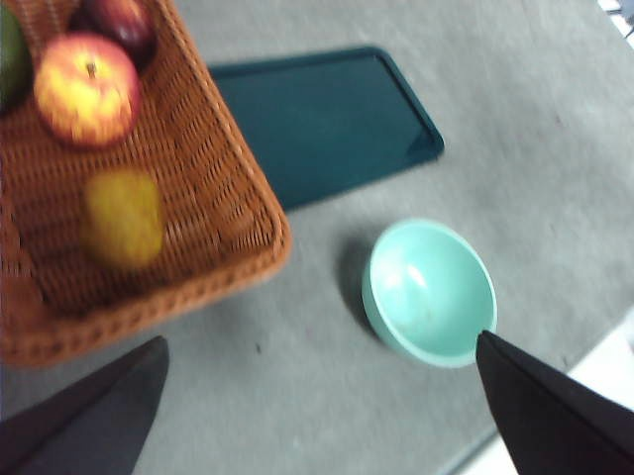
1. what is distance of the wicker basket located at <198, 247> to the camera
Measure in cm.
35.5cm.
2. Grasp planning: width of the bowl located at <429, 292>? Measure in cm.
12.5cm.
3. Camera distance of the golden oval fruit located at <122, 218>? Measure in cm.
29.1cm.
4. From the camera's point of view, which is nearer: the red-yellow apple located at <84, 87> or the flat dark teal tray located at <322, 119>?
The red-yellow apple.
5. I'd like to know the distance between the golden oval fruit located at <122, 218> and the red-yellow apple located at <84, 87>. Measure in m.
0.092m.
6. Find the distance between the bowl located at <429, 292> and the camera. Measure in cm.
43.1cm.
